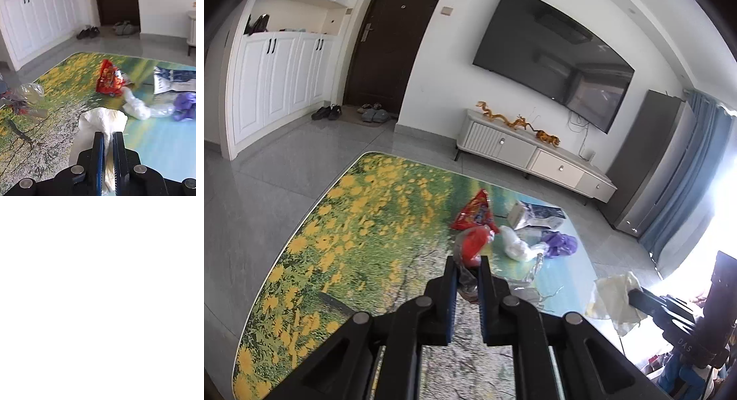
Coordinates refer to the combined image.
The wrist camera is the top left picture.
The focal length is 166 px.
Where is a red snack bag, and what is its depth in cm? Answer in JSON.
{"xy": [108, 79], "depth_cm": 37.1}
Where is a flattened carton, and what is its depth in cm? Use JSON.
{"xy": [179, 82], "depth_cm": 32.0}
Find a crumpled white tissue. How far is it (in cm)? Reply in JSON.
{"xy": [102, 119], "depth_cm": 13.3}
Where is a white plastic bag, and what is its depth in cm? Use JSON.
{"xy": [140, 106], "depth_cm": 28.9}
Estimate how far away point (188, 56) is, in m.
1.445
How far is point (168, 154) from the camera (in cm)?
23.3
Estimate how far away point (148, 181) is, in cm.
6.4
